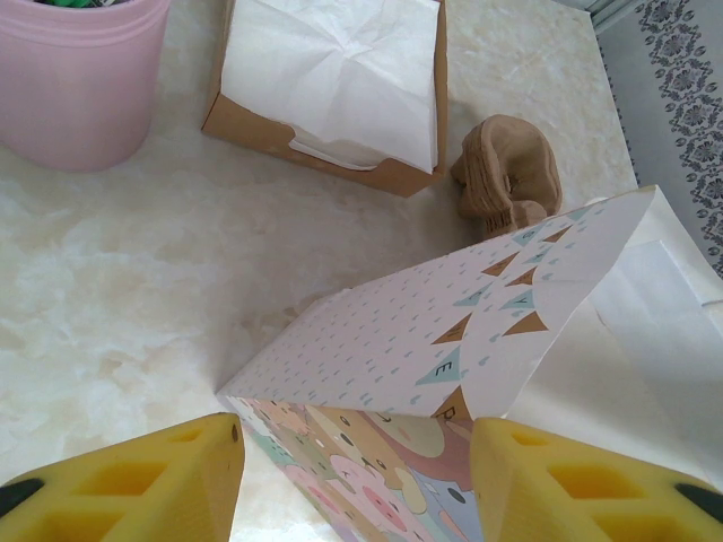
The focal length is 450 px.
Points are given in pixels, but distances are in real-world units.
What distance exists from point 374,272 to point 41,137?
0.875 feet

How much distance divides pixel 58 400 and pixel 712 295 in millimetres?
347

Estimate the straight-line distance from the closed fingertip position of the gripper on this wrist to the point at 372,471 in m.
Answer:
0.09

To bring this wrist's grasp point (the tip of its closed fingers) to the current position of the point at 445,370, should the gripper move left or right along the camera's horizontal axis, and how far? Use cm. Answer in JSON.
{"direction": "right", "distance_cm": 2.5}

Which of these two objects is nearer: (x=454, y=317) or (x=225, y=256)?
(x=454, y=317)

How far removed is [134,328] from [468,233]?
33.6 cm

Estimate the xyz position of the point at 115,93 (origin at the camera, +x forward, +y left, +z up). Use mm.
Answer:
(244, 132, 101)

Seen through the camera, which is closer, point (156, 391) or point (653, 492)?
point (653, 492)

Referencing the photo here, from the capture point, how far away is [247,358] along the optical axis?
0.34 meters

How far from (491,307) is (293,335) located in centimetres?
19.2

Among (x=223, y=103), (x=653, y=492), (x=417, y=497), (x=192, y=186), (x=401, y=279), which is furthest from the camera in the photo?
(x=192, y=186)

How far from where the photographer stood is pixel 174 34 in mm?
365

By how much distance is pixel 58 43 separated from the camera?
192mm

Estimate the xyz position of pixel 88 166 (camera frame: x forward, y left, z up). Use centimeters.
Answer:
(30.4, 18.3, 7.5)

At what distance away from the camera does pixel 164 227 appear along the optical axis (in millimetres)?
329

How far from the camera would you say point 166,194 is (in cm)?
33.5

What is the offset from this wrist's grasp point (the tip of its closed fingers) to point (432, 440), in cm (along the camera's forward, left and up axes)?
(2.5, -2.0, -1.0)

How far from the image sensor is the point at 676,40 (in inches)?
27.09

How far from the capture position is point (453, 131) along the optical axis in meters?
0.51

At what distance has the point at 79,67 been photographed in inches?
8.27

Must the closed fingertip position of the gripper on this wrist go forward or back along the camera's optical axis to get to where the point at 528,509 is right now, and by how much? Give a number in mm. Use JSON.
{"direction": "back", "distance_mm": 29}

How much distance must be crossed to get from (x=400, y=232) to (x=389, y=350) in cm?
27.6

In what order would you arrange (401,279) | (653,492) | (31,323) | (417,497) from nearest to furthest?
1. (653,492)
2. (417,497)
3. (401,279)
4. (31,323)

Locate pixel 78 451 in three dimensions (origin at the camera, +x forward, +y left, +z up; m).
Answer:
(0.275, 0.172, -0.110)

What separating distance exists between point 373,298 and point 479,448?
0.566ft

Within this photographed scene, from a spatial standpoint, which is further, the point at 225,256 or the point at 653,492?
the point at 225,256

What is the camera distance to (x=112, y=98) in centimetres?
24.6
